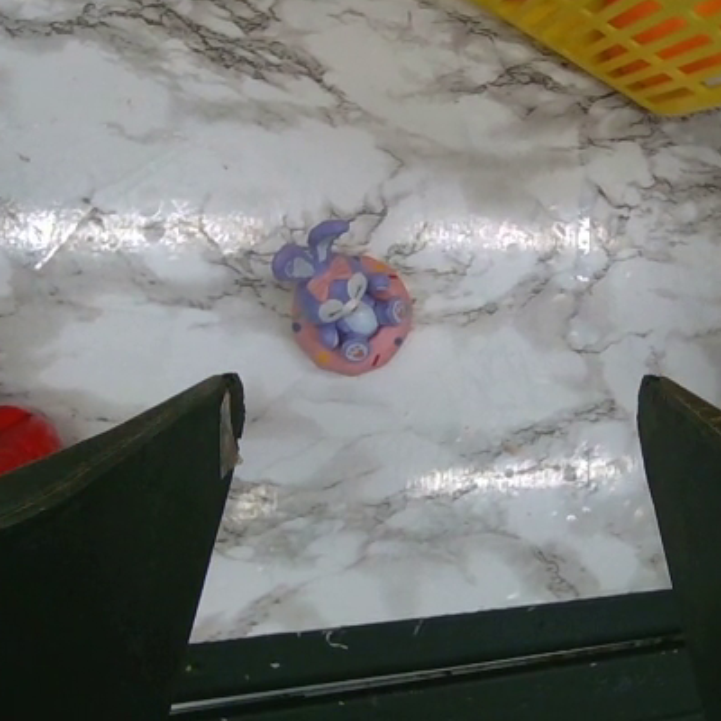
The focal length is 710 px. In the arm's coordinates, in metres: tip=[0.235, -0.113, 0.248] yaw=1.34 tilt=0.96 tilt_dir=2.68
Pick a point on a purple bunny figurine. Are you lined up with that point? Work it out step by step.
Purple bunny figurine: at (352, 301)
Going straight down, the gripper lands at: (322, 358)
Offset right in the picture: about 0.012 m
Offset up in the picture: about 0.027 m
Picture right, in the arm's axes = (cos(yaw), sin(yaw)) = (cos(1.34), sin(1.34)) = (0.229, 0.973)
Picture up, in the arm's axes = (-sin(yaw), cos(yaw)) = (-0.973, 0.229)
Move = offset right * picture right + offset up * picture up = 0.012 * (0.229, 0.973) + 0.027 * (-0.973, 0.229) = (-0.024, 0.018) m
Goal = tip + move = (0.235, -0.113) + (-0.024, 0.018) = (0.211, -0.095) m
Length of the move = sqrt((-0.024)^2 + 0.018^2) = 0.030 m
Lined up (within 0.02 m)? 0.030 >= 0.02, so no
